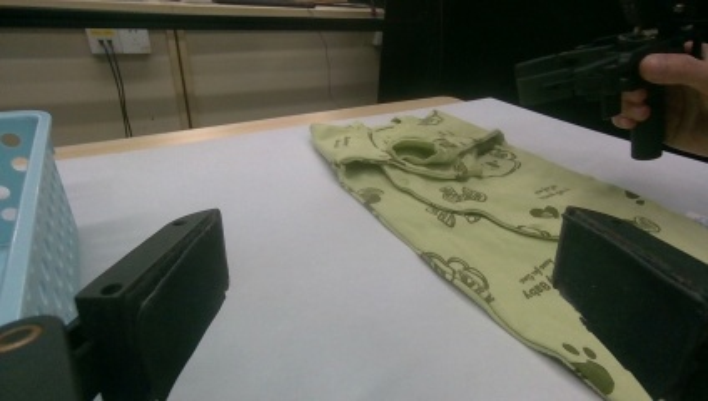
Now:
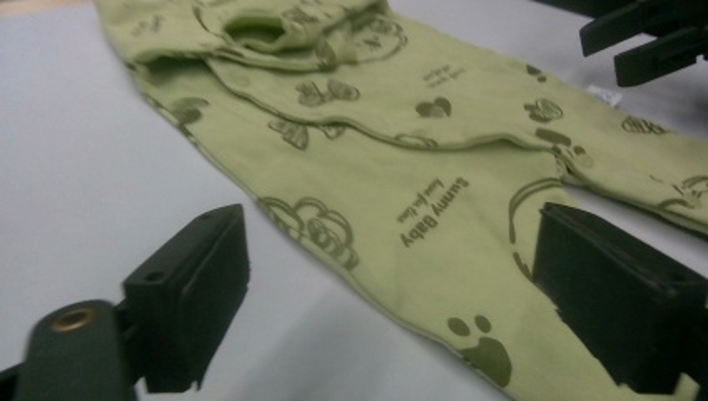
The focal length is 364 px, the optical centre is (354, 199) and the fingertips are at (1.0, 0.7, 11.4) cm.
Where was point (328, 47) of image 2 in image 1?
[462, 164]
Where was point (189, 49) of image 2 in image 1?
[374, 158]
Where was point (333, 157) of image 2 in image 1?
[472, 235]
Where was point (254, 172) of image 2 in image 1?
[419, 237]
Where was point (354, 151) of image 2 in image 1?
[487, 232]
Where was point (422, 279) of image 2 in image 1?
[541, 319]
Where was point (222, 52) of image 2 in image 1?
[393, 162]
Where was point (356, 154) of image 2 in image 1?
[489, 235]
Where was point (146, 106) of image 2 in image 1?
[342, 190]
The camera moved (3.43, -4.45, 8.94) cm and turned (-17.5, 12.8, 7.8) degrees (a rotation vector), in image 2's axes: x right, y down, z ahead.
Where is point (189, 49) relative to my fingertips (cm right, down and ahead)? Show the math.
Same point in image 1: (374, 158)
Lens distortion: small
Corrected for the turn = (374, 158) rotated by (17.5, -12.8, -7.8) degrees = (275, 39)
Shift in x = 275 - 189 = 86 px
Pixels from centre = 275 - 354 = -79 px
Depth = (focal length · move right - pixels from centre · move ahead) / shift = (364 · 3.43 - (-79) · 8.94) / 86 = (1248.52 - (-706.26)) / 86 = 1954.78 / 86 = 22.7 cm
Right of the camera ≈ -10.5 cm
Down from the camera ≈ -9.5 cm
Offset = (right, down, depth) - fingertips = (-10.5, -9.5, 22.7) - (1.0, 0.7, 11.4) = (-11.5, -10.2, 11.3) cm
Is that point where the fingertips would close? no
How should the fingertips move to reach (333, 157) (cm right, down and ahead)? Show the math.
Same point in image 1: (472, 235)
Lens distortion: small
Corrected for the turn = (472, 235) rotated by (17.5, -12.8, -7.8) degrees = (384, 113)
Shift in x = 384 - 333 = 51 px
Pixels from centre = 384 - 354 = 30 px
Depth = (focal length · move right - pixels from centre · move ahead) / shift = (364 · 3.43 - 30 · 8.94) / 51 = (1248.52 - 268.2) / 51 = 980.32 / 51 = 19.2 cm
Right of the camera = (x - centre x) · depth / focal length = (333 - 354) · 19.2 / 364 = -1.1 cm
Down from the camera = (y - centre y) · depth / focal length = (157 - 199) · 19.2 / 364 = -2.2 cm
Offset = (right, down, depth) - fingertips = (-1.1, -2.2, 19.2) - (1.0, 0.7, 11.4) = (-2.1, -2.9, 7.8) cm
Is that point where the fingertips would close? no
